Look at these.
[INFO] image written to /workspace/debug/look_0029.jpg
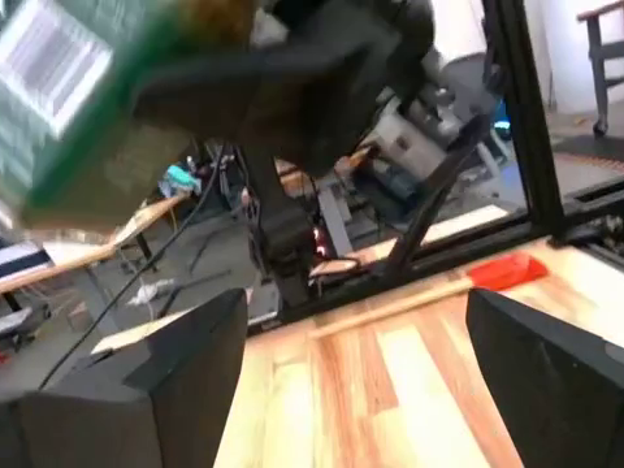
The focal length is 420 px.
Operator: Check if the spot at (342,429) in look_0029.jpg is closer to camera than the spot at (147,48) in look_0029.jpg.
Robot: No.
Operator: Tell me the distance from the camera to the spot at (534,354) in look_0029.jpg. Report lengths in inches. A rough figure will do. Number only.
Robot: 3
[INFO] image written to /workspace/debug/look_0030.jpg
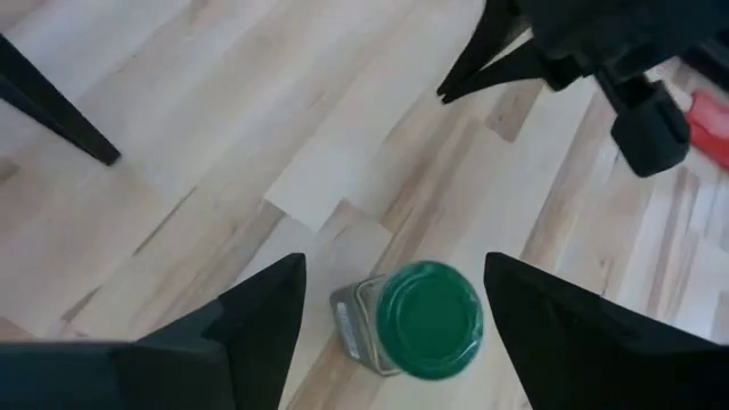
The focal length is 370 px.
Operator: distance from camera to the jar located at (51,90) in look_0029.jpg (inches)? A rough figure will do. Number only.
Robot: 4
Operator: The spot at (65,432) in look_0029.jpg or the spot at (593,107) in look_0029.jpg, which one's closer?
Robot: spot at (65,432) in look_0029.jpg
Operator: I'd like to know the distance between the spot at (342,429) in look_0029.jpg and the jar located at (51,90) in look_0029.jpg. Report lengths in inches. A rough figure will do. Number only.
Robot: 14
